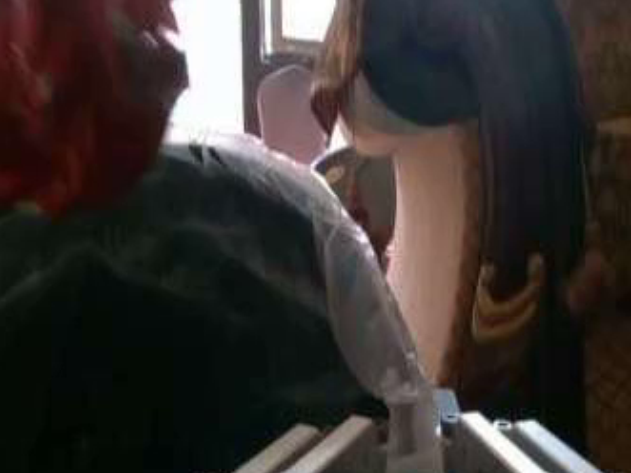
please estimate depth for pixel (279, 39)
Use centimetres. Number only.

323

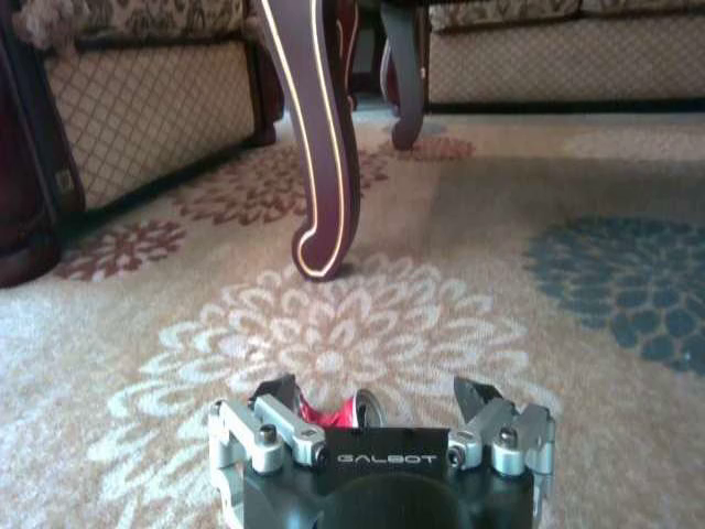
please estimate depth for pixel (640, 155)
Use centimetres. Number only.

93

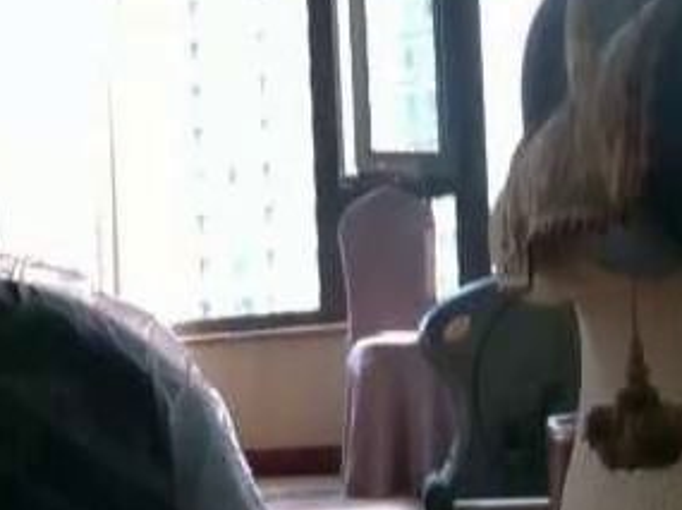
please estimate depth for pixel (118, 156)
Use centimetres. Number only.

318

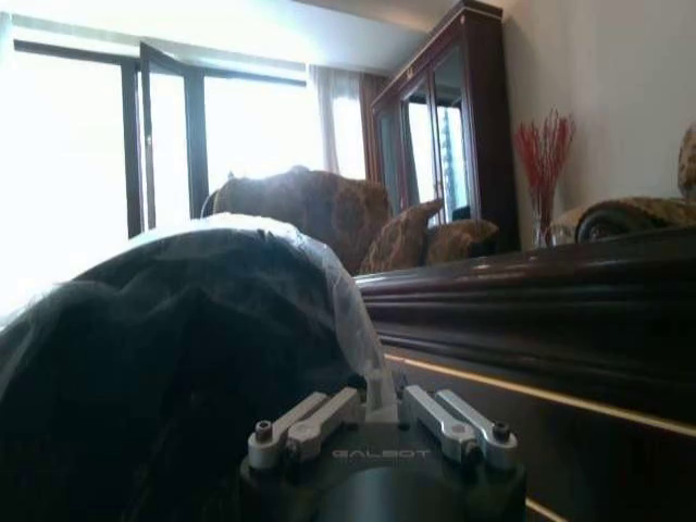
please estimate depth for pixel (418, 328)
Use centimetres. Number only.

51

